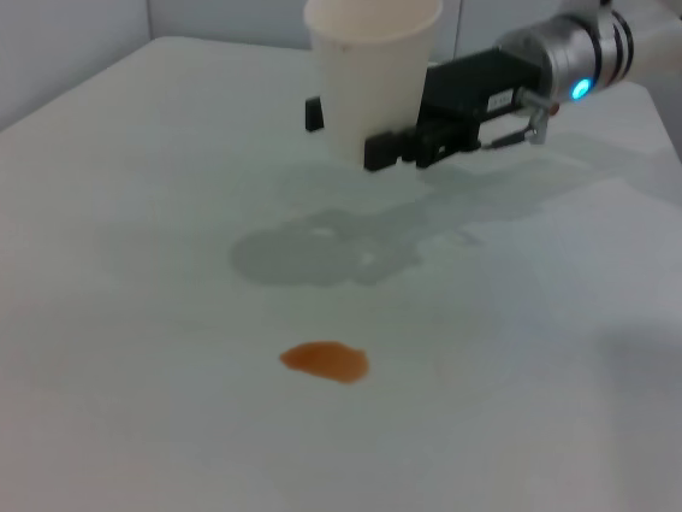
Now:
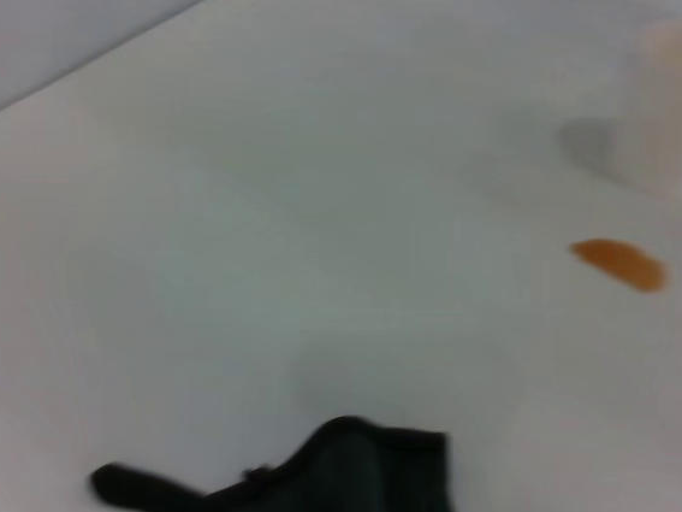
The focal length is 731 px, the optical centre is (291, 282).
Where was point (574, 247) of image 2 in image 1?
[284, 358]
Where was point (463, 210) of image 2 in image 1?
[170, 349]
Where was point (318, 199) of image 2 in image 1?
[9, 378]
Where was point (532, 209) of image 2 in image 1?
[237, 331]
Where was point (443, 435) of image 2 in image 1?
out of view
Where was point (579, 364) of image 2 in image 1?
[301, 471]
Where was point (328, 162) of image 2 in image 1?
[20, 337]
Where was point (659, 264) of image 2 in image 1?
[362, 352]
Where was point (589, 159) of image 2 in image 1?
[286, 274]
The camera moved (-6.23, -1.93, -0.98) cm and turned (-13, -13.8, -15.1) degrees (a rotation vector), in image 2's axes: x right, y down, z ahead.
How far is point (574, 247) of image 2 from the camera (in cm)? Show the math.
Match in image 1: (284, 358)
Lens distortion: small
Corrected for the turn = (284, 358) rotated by (13, 13.8, 15.1) degrees = (464, 212)
Disparity in x = 464 - 574 = -110 px
Pixels from centre = 464 - 291 = 173 px
Depth = (focal length * move right - pixels from centre * move ahead) / disparity = (731 * (-6.23) - 173 * (-0.98)) / (-110) = (-4554.13 - (-169.54)) / (-110) = -4384.59 / (-110) = 39.9 cm
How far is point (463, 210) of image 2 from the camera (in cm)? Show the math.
Match in image 1: (170, 349)
Lens distortion: small
Corrected for the turn = (170, 349) rotated by (13, 13.8, 15.1) degrees = (354, 173)
Disparity in x = 354 - 463 = -109 px
Pixels from centre = 354 - 291 = 63 px
Depth = (focal length * move right - pixels from centre * move ahead) / disparity = (731 * (-6.23) - 63 * (-0.98)) / (-109) = (-4554.13 - (-61.74)) / (-109) = -4492.39 / (-109) = 41.2 cm
